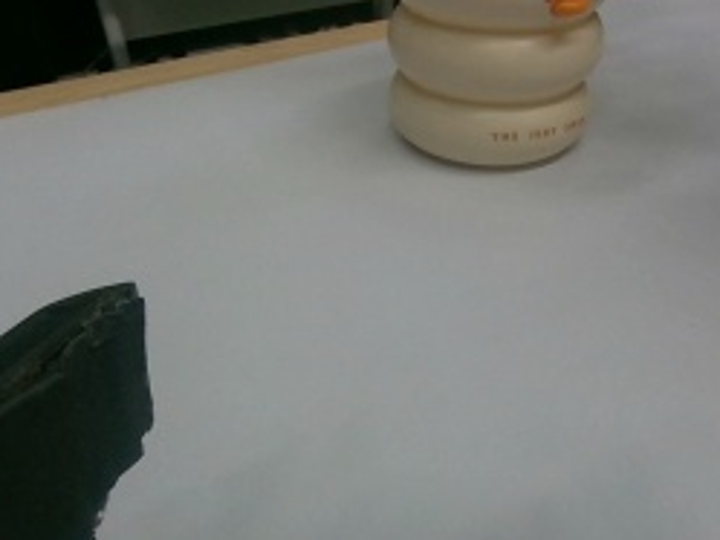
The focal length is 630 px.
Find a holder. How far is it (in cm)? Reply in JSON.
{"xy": [498, 59], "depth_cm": 26.7}
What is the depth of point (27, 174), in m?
0.304
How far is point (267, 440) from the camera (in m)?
0.184
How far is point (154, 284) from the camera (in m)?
0.240
